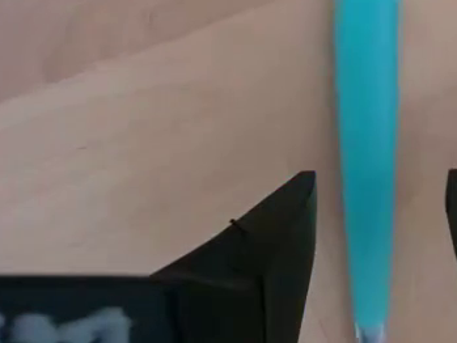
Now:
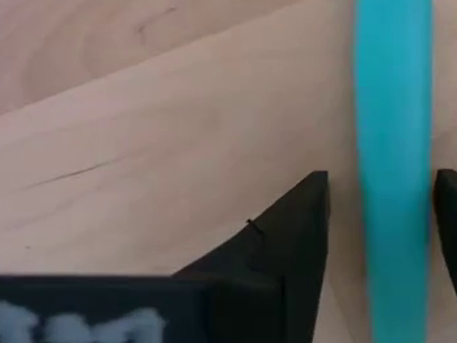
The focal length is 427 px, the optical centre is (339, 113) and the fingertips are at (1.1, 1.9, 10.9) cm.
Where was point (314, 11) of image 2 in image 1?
[301, 7]
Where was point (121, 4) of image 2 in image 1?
out of view
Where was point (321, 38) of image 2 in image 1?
[307, 29]
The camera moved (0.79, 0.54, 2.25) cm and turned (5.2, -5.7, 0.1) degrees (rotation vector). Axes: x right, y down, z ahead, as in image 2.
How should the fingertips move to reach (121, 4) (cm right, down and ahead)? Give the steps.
In image 1: out of view, so can't triangulate
Depth by eye ~ 11.2 cm
Right of the camera = (x - centre x) * depth / focal length = (121 - 339) * 11.2 / 427 = -5.7 cm
Down from the camera = (y - centre y) * depth / focal length = (4 - 113) * 11.2 / 427 = -2.9 cm
From the fingertips = (right, down, depth) - fingertips = (-5.7, -2.9, 11.2) - (1.1, 1.9, 10.9) = (-6.8, -4.8, 0.3) cm
Would closing now pinch that exact spot? no
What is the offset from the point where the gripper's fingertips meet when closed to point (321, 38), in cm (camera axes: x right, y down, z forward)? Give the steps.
In image 1: (307, 29)
Lens distortion: small
Corrected for the turn = (307, 29) rotated by (-5.2, 5.7, -0.1) degrees = (350, 69)
Parallax in y = 69 - 38 = 31 px
Pixels from centre = 69 - 113 = -44 px
Depth = (focal length * move down - pixels from centre * move ahead) / parallax = (427 * 0.54 - (-44) * 2.25) / 31 = (230.58 - (-99)) / 31 = 329.58 / 31 = 10.6 cm
Right of the camera = (x - centre x) * depth / focal length = (321 - 339) * 10.6 / 427 = -0.4 cm
Down from the camera = (y - centre y) * depth / focal length = (38 - 113) * 10.6 / 427 = -1.9 cm
From the fingertips = (right, down, depth) - fingertips = (-0.4, -1.9, 10.6) - (1.1, 1.9, 10.9) = (-1.5, -3.8, -0.3) cm
Would closing now pinch that exact spot? no
